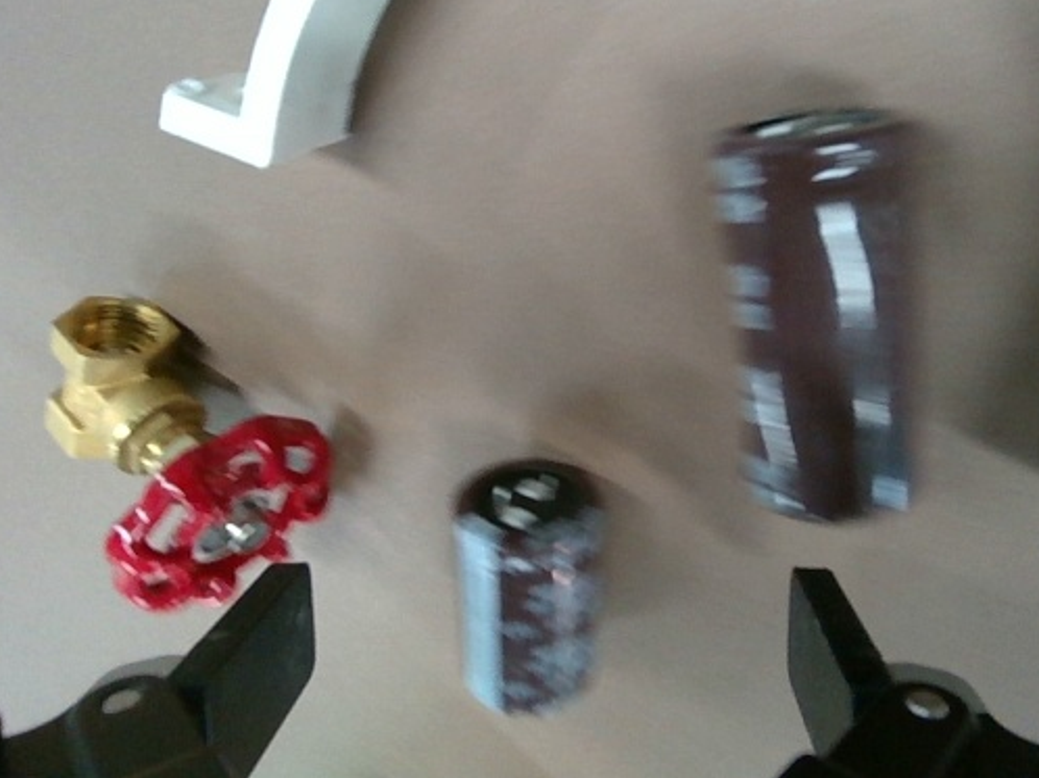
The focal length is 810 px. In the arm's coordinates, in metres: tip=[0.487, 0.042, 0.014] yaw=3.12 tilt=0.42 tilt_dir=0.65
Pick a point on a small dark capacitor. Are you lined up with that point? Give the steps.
Small dark capacitor: pixel (530, 591)
Spot straight below the gripper: (550, 610)
Gap right in the picture: about -0.002 m
Gap up in the picture: about 0.008 m
Picture right, in the arm's axes = (cos(yaw), sin(yaw)) = (cos(3.12), sin(3.12)) = (-1.000, 0.022)
Picture up, in the arm's axes = (-sin(yaw), cos(yaw)) = (-0.022, -1.000)
Move = gap right * picture right + gap up * picture up = -0.002 * (-1.000, 0.022) + 0.008 * (-0.022, -1.000) = (0.002, -0.008) m
Target = tip + move = (0.487, 0.042) + (0.002, -0.008) = (0.489, 0.034) m
Distance to move = sqrt(0.002^2 + (-0.008)^2) = 0.008 m
Lined up (within 0.02 m)? 0.008 < 0.02, so yes
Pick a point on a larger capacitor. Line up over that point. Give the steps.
Larger capacitor: pixel (818, 320)
Spot straight below the gripper: (550, 610)
Gap right in the picture: about 0.048 m
Gap up in the picture: about 0.071 m
Picture right, in the arm's axes = (cos(yaw), sin(yaw)) = (cos(3.12), sin(3.12)) = (-1.000, 0.022)
Picture up, in the arm's axes = (-sin(yaw), cos(yaw)) = (-0.022, -1.000)
Move = gap right * picture right + gap up * picture up = 0.048 * (-1.000, 0.022) + 0.071 * (-0.022, -1.000) = (-0.050, -0.070) m
Target = tip + move = (0.487, 0.042) + (-0.050, -0.070) = (0.437, -0.028) m
Distance to move = sqrt((-0.050)^2 + (-0.070)^2) = 0.086 m
Lined up already (within 0.02 m)? 0.086 >= 0.02, so no
